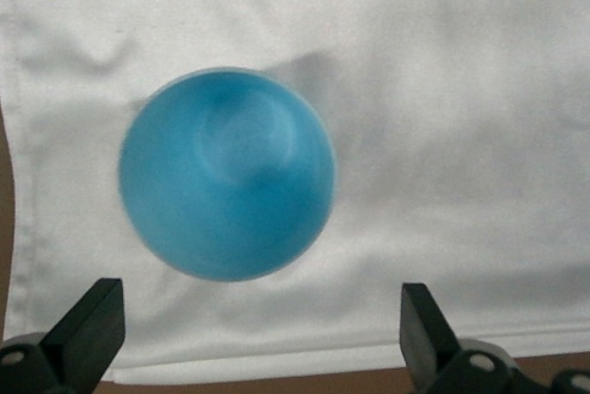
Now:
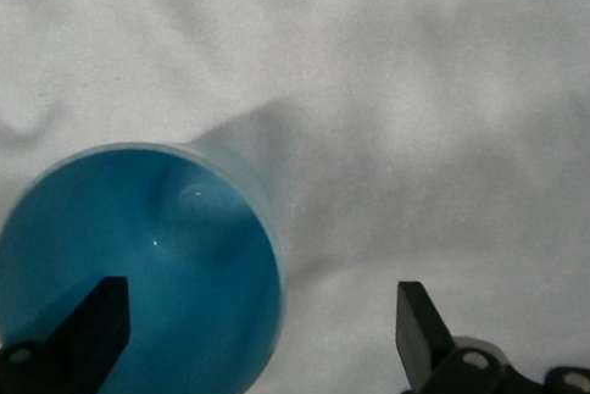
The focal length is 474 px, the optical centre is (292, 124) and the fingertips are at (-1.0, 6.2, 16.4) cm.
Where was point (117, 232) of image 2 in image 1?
[180, 151]
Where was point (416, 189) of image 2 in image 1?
[419, 134]
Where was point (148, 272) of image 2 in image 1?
[201, 187]
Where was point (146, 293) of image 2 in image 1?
[201, 203]
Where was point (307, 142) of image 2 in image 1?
[337, 88]
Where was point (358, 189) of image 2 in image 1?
[374, 130]
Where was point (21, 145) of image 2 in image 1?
[98, 72]
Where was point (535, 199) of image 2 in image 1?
[513, 150]
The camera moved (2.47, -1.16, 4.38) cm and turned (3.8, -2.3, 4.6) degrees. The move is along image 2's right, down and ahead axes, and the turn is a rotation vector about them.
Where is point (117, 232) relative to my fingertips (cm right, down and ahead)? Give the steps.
In image 1: (180, 151)
Lens distortion: small
Without the rotation = (180, 151) rotated by (-3.8, 2.3, -4.6) degrees = (203, 190)
Shift in x = 203 - 117 = 86 px
Pixels from centre = 203 - 292 = -89 px
Depth = (focal length * move right - pixels from centre * move ahead) / shift = (474 * 2.47 - (-89) * 4.38) / 86 = (1170.78 - (-389.82)) / 86 = 1560.6 / 86 = 18.1 cm
Right of the camera = (x - centre x) * depth / focal length = (117 - 292) * 18.1 / 474 = -6.7 cm
Down from the camera = (y - centre y) * depth / focal length = (232 - 124) * 18.1 / 474 = 4.1 cm
From the fingertips = (right, down, depth) - fingertips = (-6.7, 4.1, 18.1) - (-1.0, 6.2, 16.4) = (-5.7, -2.1, 1.7) cm
Between the fingers? no
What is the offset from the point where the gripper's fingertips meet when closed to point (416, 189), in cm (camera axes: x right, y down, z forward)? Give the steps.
In image 1: (419, 134)
Lens distortion: small
Without the rotation = (419, 134) rotated by (-3.8, 2.3, -4.6) degrees = (442, 155)
Shift in y = 155 - 189 = -34 px
Pixels from centre = 155 - 124 = 31 px
Depth = (focal length * move down - pixels from centre * move ahead) / shift = (474 * (-1.16) - 31 * 4.38) / (-34) = (-549.84 - 135.78) / (-34) = -685.62 / (-34) = 20.2 cm
Right of the camera = (x - centre x) * depth / focal length = (416 - 292) * 20.2 / 474 = 5.3 cm
Down from the camera = (y - centre y) * depth / focal length = (189 - 124) * 20.2 / 474 = 2.8 cm
From the fingertips = (right, down, depth) - fingertips = (5.3, 2.8, 20.2) - (-1.0, 6.2, 16.4) = (6.3, -3.4, 3.8) cm
Between the fingers? no
